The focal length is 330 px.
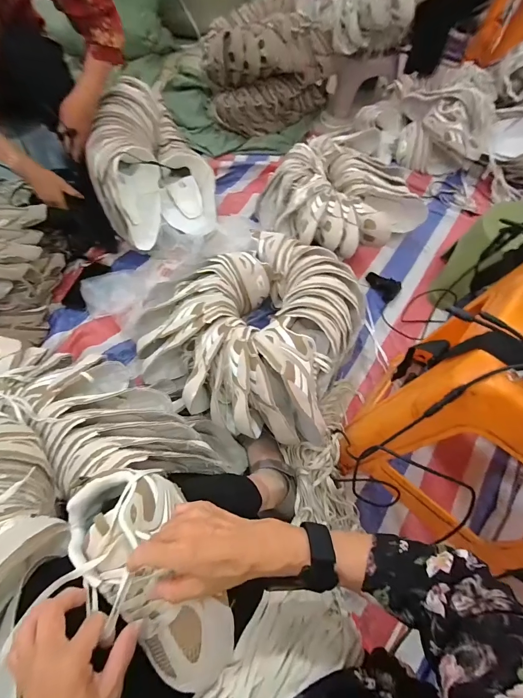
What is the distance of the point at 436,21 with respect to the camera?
1.265m

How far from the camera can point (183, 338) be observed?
0.746 m

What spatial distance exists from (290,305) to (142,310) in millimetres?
361

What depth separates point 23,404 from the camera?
0.520m

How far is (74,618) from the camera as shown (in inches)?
11.92

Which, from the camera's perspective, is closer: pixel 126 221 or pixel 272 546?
pixel 272 546

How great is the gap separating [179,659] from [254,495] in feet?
0.909

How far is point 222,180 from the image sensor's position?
1.187 metres

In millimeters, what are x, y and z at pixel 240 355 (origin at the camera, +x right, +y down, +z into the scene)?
(-42, 13, 669)

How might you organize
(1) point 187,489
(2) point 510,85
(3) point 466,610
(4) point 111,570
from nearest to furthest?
(3) point 466,610
(4) point 111,570
(1) point 187,489
(2) point 510,85

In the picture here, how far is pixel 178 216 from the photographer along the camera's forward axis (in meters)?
0.988

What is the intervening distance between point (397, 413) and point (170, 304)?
0.558 m

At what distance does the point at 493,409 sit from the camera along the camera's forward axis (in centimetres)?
38.4

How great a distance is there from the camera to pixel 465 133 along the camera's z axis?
1.091 m

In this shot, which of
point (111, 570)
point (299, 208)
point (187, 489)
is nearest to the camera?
point (111, 570)

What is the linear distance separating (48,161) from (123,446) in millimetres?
1000

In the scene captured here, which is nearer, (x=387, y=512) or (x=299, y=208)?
(x=387, y=512)

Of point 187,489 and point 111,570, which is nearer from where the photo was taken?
point 111,570

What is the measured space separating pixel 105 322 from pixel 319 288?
0.581m

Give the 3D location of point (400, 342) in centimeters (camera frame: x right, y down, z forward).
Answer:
(36.9, -1.7, 88.0)

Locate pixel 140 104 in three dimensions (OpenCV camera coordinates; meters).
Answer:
(-0.335, -0.678, 0.919)

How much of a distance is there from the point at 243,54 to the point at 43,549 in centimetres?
137.3

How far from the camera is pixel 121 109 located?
0.895 metres
